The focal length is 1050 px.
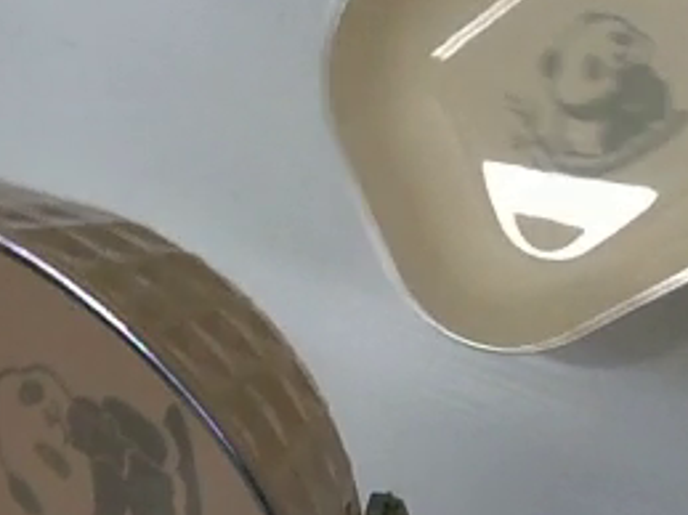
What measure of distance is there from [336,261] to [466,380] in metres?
0.069

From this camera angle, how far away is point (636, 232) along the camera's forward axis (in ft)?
1.079

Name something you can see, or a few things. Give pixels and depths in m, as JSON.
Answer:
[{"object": "cream plate", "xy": [575, 65], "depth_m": 0.344}]

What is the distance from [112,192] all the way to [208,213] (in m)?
0.056

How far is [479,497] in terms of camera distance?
35.5 cm

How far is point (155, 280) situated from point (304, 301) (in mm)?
274

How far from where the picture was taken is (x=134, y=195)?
452 mm

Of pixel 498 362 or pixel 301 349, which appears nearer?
pixel 498 362

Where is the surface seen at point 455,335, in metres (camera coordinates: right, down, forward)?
(0.036, 0.025, 0.333)

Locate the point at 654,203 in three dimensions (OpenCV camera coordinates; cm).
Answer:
(9.7, -1.7, 32.6)

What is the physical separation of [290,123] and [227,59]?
4.3 cm

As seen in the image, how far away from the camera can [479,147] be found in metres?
0.362

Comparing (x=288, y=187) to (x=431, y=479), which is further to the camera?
(x=288, y=187)

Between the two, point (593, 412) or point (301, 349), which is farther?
point (301, 349)

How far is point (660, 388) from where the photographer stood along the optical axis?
321 millimetres

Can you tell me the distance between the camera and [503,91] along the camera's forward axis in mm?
358

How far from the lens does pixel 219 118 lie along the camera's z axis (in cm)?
42.7

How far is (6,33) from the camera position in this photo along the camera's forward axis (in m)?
0.502
